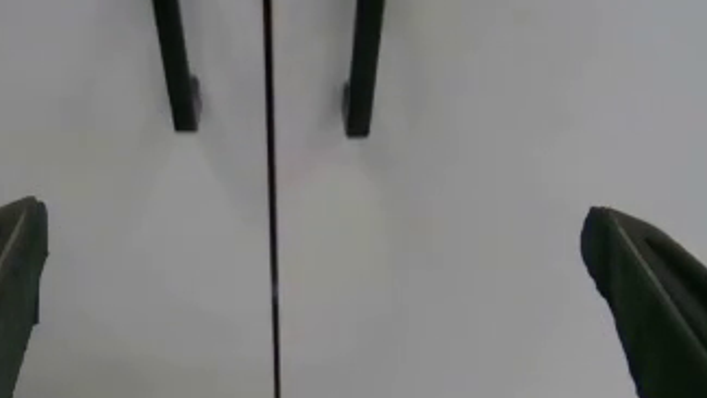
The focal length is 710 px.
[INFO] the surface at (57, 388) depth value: 54.1 cm
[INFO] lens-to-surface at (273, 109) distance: 35.7 cm
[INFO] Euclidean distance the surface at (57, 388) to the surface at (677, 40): 48.6 cm
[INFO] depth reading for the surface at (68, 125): 35.4 cm
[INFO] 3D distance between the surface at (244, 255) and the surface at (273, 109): 11.4 cm
